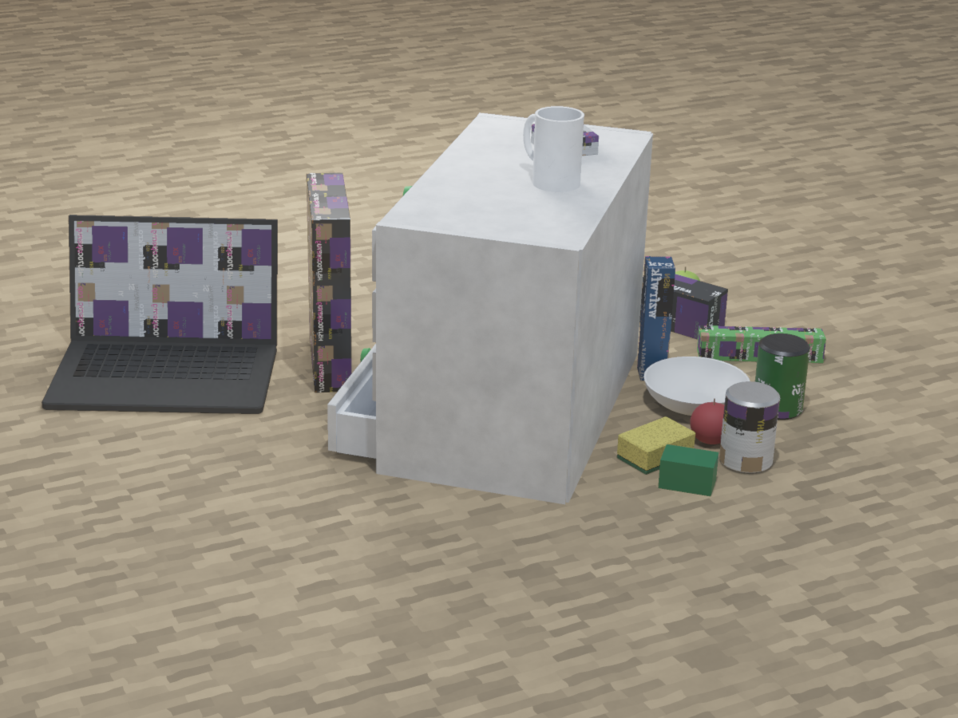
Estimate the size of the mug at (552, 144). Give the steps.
Physical size ~ 11.8 cm
Edges: (550, 190), (554, 106)
Size in pixels = sqrt((554 - 550)**2 + (190 - 106)**2) = 84 px
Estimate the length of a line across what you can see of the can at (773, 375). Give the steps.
Physical size ~ 7.1 cm
Edges: (756, 373), (805, 379)
Size in pixels = sqrt((805 - 756)**2 + (379 - 373)**2) = 49 px
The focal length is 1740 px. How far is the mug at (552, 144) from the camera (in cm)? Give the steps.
Depth = focal length * physical size / size in pixels = 1740 * 11.8 / 84 = 244.4 cm
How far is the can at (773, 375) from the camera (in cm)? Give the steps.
Depth = focal length * physical size / size in pixels = 1740 * 7.1 / 49 = 252.1 cm
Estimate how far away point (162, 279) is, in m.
2.700
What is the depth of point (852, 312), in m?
2.915
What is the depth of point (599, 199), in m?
2.334
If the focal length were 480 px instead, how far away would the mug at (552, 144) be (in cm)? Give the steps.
Depth = focal length * physical size / size in pixels = 480 * 11.8 / 84 = 67.4 cm
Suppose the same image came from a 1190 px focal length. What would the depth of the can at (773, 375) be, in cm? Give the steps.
Depth = focal length * physical size / size in pixels = 1190 * 7.1 / 49 = 172.4 cm
